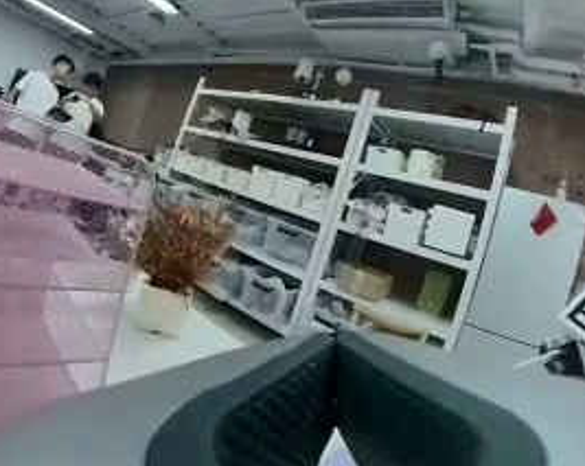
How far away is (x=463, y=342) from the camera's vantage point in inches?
69.35

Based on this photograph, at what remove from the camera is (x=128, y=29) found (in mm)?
4215

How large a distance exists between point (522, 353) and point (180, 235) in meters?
1.935

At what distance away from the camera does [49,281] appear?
0.264 metres

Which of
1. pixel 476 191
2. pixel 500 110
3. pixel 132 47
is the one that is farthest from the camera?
pixel 132 47

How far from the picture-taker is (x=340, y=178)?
217.2 cm

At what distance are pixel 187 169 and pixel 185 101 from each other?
1693 millimetres

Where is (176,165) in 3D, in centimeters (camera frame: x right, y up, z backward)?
(-115.5, 64.7, -316.3)

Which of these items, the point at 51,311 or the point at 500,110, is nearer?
the point at 51,311

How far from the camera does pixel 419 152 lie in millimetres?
1992

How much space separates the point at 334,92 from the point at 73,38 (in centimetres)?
452.2

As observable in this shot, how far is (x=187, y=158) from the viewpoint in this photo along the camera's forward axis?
308.0cm

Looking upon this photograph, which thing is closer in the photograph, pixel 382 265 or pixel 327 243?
pixel 327 243

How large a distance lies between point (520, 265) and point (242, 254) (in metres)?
1.926

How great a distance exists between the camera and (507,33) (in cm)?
179.1

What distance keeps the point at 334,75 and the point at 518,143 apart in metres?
1.851

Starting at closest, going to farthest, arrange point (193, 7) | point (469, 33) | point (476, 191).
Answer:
point (476, 191) < point (469, 33) < point (193, 7)

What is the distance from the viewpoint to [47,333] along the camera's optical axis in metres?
0.278

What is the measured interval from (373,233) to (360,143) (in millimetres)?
623

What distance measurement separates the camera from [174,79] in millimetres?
4374

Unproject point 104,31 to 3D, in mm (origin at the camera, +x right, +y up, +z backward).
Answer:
(-2920, 2890, -4103)

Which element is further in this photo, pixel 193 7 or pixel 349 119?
pixel 193 7

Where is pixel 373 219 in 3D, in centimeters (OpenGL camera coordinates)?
(51.5, 7.8, -206.6)
